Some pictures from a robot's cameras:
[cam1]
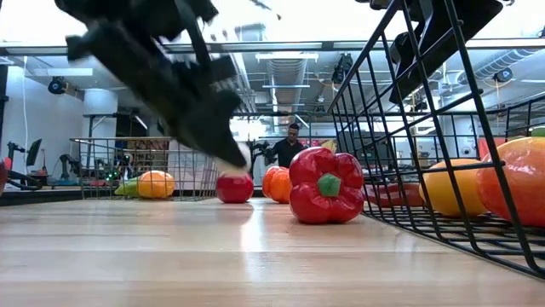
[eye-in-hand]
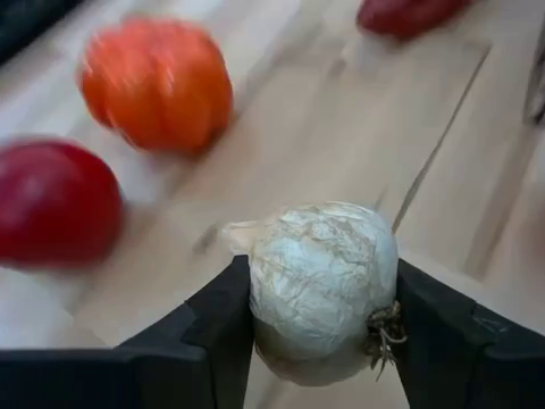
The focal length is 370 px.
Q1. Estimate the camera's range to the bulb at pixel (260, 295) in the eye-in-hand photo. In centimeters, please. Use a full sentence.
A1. The distance from the camera to the bulb at pixel (260, 295) in the eye-in-hand photo is 8.4cm.

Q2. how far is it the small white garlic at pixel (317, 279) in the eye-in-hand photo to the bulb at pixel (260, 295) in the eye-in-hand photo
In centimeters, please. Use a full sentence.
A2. In the real scene, the small white garlic at pixel (317, 279) in the eye-in-hand photo and the bulb at pixel (260, 295) in the eye-in-hand photo are separated by 1.4cm, point to point.

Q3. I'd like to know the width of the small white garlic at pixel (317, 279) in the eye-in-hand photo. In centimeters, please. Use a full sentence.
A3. Width-wise, the small white garlic at pixel (317, 279) in the eye-in-hand photo comes in at 3.6cm.

